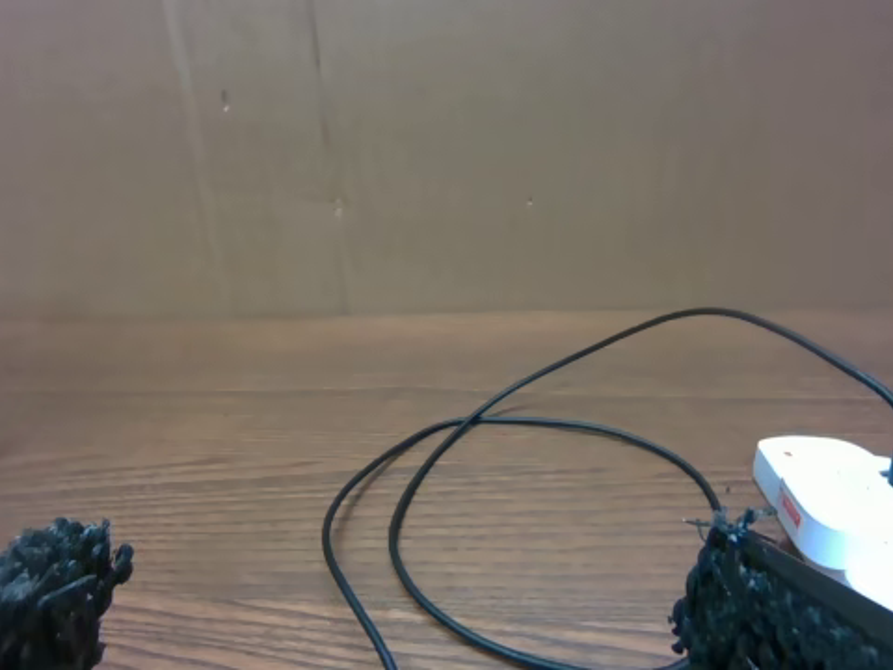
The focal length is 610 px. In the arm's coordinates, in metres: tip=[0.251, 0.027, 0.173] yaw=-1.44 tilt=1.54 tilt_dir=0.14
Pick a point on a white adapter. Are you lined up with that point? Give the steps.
White adapter: pixel (879, 533)
Spot straight below the gripper: below the picture
Offset right in the picture ≈ 0.197 m
Offset up in the picture ≈ 0.131 m
Picture right, in the arm's axes = (cos(yaw), sin(yaw)) = (cos(-1.44), sin(-1.44)) = (0.130, -0.991)
Picture up, in the arm's axes = (-sin(yaw), cos(yaw)) = (0.991, 0.130)
Move = offset right · picture right + offset up · picture up = 0.197 · (0.130, -0.991) + 0.131 · (0.991, 0.130) = (0.155, -0.178) m
New position = tip + move = (0.251, 0.027) + (0.155, -0.178) = (0.406, -0.151) m
Length of the move = √(0.155² + (-0.178)²) = 0.236 m
Lined up (within 0.02 m)? 0.236 ≥ 0.02, so no
